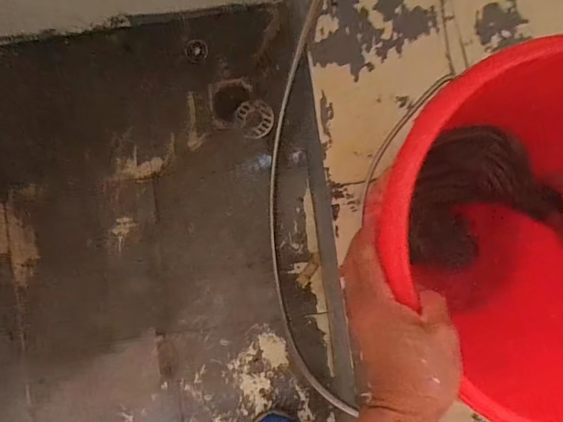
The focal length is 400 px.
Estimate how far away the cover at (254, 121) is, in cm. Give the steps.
Edge pixels: (255, 99), (255, 139)
Physical span ~ 7.6 cm
Apparent span = 139 - 99 = 40 px
Depth = focal length * physical span / apparent span = 400 * 7.6 / 40 = 76.0 cm
